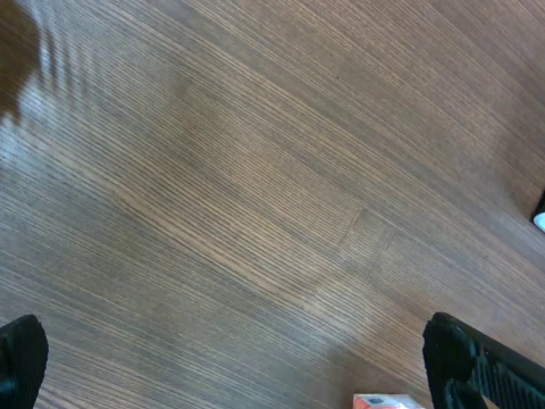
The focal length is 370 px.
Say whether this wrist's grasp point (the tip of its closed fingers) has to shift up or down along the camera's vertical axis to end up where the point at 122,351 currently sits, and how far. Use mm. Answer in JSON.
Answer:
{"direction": "down", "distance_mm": 65}

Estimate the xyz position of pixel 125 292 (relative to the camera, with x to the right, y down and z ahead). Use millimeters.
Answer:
(-99, 59, 239)

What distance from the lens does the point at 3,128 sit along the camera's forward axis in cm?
21.5

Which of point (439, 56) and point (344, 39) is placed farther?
point (439, 56)

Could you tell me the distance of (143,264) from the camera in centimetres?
24.3

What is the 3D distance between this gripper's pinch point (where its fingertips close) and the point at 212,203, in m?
0.173

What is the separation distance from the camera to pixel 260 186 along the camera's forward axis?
10.77 inches

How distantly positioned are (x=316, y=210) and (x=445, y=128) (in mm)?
143

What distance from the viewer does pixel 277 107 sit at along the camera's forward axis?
280 mm

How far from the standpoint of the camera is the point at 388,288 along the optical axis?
311 millimetres

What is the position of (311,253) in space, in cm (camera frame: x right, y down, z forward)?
(2.9, 3.8, 28.7)

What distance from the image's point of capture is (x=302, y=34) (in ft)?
0.945

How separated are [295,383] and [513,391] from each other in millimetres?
237

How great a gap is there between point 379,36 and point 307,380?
28.1 centimetres

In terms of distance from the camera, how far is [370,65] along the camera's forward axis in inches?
12.17

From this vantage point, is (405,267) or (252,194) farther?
(405,267)

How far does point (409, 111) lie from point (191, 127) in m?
0.185

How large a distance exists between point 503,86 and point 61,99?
37.4 cm

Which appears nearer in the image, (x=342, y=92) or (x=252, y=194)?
(x=252, y=194)

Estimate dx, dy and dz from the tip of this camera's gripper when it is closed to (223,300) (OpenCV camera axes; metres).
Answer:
(-0.026, 0.035, 0.168)

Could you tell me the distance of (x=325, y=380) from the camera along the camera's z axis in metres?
0.290

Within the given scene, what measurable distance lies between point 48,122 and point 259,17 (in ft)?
0.552

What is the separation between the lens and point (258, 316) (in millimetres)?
271

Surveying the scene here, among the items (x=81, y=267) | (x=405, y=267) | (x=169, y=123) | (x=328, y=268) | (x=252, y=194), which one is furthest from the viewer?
(x=405, y=267)

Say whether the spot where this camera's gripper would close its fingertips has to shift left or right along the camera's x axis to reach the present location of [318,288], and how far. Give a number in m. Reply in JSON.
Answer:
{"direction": "right", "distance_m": 0.045}

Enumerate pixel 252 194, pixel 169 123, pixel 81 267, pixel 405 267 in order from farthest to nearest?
pixel 405 267 → pixel 252 194 → pixel 169 123 → pixel 81 267

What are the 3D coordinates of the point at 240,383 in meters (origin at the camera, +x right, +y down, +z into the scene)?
(-0.024, 0.130, 0.266)
